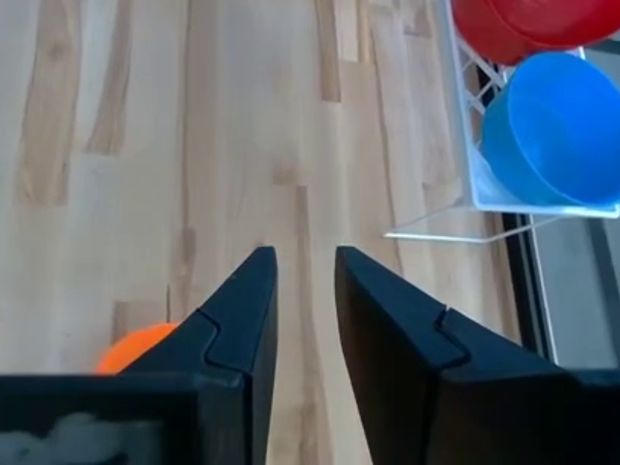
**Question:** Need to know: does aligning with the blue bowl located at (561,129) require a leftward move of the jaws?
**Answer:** No.

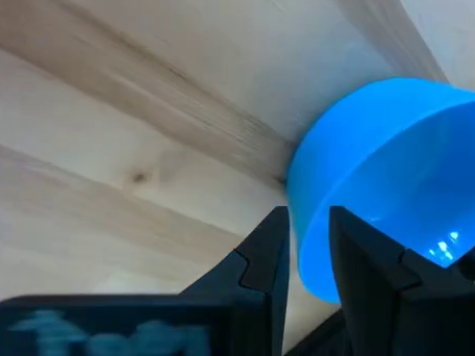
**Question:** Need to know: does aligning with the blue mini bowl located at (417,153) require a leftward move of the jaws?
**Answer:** No.

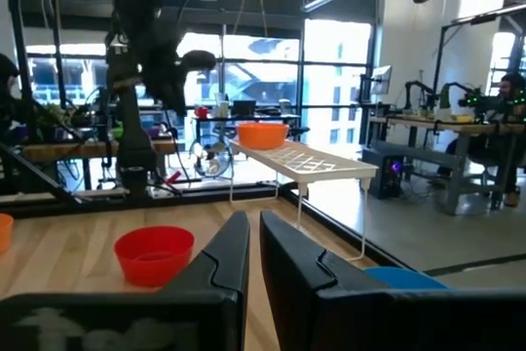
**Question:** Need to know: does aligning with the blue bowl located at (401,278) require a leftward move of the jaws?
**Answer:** No.

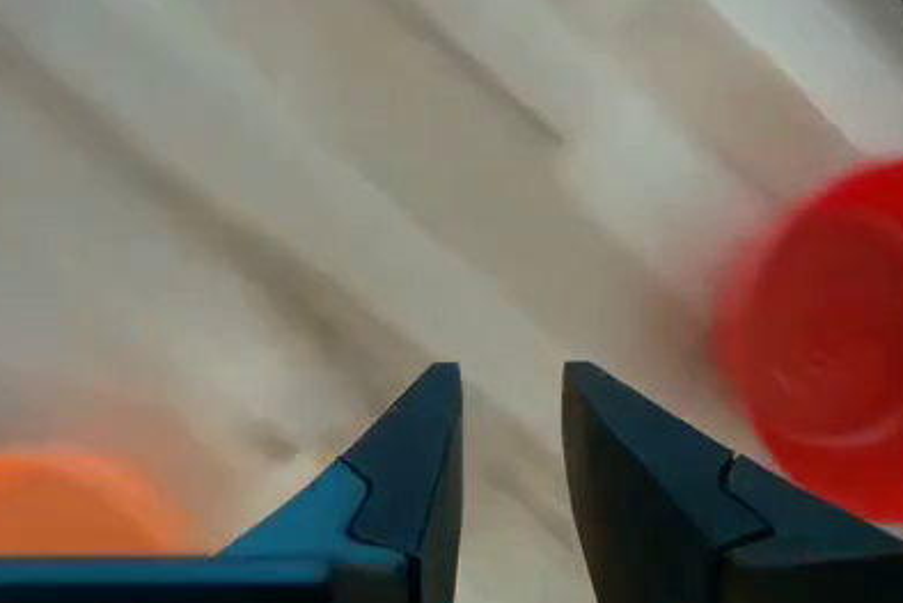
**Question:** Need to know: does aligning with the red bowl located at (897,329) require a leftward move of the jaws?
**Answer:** No.

